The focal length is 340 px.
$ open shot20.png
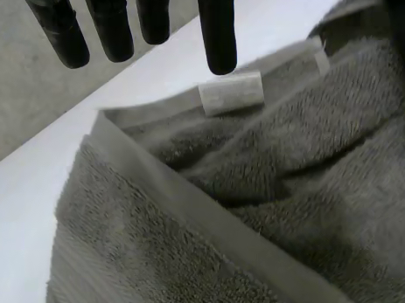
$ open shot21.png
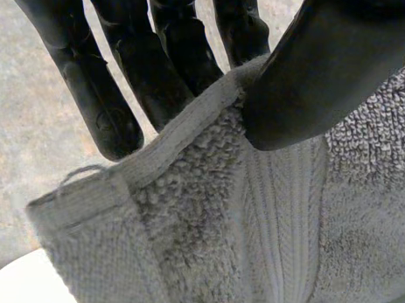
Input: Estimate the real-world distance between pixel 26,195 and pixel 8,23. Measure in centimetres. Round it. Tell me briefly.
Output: Pixel 26,195 and pixel 8,23 are 31 cm apart.
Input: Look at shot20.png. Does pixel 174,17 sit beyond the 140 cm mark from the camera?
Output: No
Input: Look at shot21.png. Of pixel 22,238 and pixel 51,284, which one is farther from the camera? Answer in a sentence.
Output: In terms of distance to the camera, between pixel 51,284 and pixel 22,238 the larger belongs to pixel 22,238.
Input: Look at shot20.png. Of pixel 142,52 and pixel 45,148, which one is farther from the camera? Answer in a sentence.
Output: Comparing pixel 142,52 and pixel 45,148, the more distant object is pixel 142,52.
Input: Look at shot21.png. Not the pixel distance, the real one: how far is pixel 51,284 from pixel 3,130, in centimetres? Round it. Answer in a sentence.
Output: A string stretched from pixel 51,284 to pixel 3,130 would measure 29 cm.
